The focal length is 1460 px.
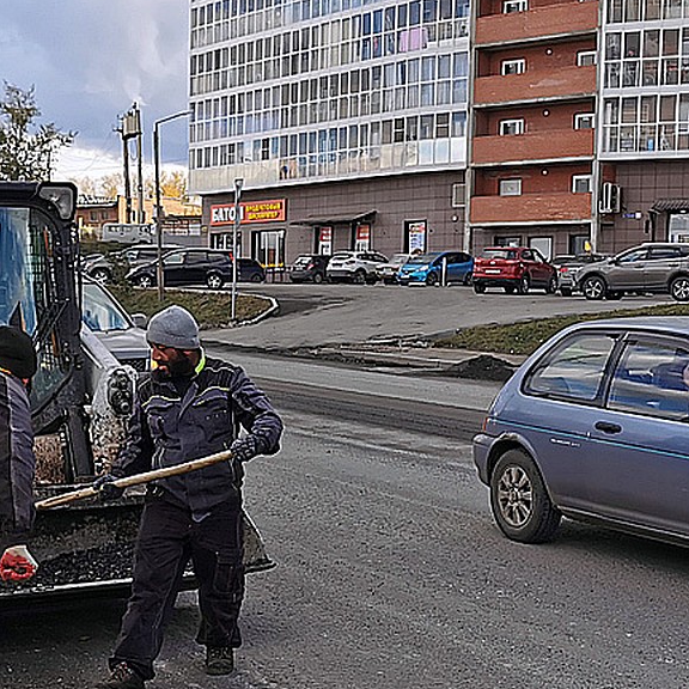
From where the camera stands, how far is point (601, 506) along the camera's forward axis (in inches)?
369

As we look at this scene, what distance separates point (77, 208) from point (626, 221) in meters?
60.5

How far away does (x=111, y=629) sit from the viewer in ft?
24.7

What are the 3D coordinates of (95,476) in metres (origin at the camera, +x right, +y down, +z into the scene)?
(-1.40, 0.74, 8.09)

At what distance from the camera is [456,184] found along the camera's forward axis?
245 feet

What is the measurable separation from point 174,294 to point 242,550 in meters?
46.3

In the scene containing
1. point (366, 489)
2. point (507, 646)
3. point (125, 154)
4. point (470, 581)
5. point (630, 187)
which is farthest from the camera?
point (630, 187)

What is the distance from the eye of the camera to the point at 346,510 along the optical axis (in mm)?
11267

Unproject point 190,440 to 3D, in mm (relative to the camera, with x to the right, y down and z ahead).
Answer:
(-698, 437, 6570)

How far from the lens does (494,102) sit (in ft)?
237

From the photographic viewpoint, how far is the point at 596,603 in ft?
27.2

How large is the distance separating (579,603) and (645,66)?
61175mm

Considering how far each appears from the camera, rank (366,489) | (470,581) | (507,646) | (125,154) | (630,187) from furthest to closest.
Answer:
(630,187) → (125,154) → (366,489) → (470,581) → (507,646)

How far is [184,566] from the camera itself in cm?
678

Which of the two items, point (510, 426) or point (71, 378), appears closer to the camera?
point (71, 378)

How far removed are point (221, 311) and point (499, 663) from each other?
1585 inches

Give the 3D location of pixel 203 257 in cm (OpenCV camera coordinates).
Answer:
(-589, -362, 6087)

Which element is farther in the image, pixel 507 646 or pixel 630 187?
pixel 630 187

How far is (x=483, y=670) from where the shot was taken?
6.94 m

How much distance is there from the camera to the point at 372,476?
13.1m

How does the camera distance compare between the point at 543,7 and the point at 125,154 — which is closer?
the point at 125,154

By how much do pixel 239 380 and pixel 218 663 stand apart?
1.35 meters

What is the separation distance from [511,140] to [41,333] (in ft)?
212
